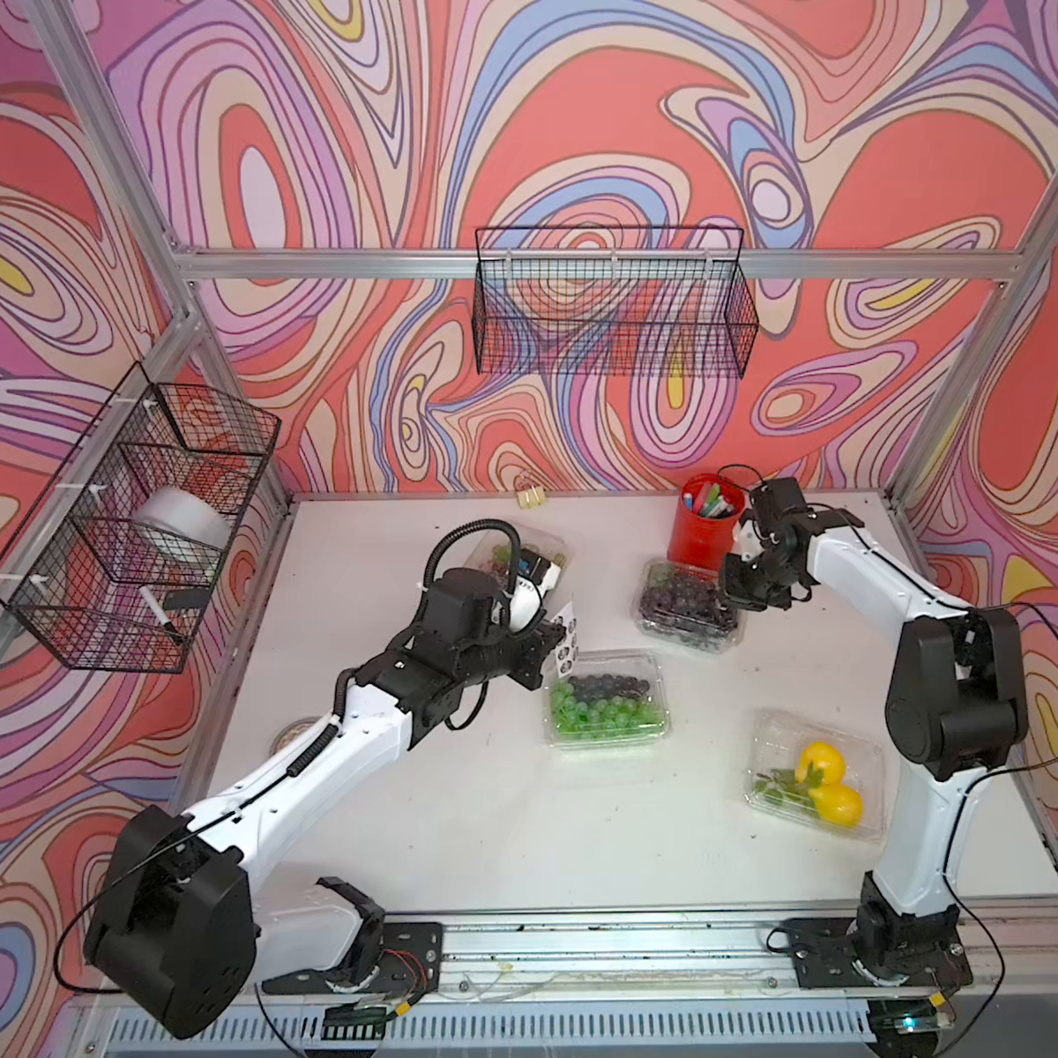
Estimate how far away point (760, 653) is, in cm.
100.9
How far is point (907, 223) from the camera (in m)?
0.893
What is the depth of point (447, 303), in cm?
97.9
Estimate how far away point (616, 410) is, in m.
1.139
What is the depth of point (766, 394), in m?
1.108
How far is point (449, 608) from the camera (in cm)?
60.8
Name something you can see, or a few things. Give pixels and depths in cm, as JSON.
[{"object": "clear box with lemons", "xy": [794, 773], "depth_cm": 84.9}]
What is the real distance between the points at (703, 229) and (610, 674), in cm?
64.6
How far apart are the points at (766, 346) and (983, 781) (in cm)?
71.9
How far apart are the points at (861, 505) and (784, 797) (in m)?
0.611
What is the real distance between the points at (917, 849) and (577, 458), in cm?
82.1
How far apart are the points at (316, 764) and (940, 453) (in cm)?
112.6
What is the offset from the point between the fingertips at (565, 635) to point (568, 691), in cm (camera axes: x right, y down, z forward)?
0.4, 9.5, 12.0
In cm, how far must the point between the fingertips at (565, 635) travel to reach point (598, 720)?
15.6
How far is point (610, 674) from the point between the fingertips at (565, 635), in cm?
18.3
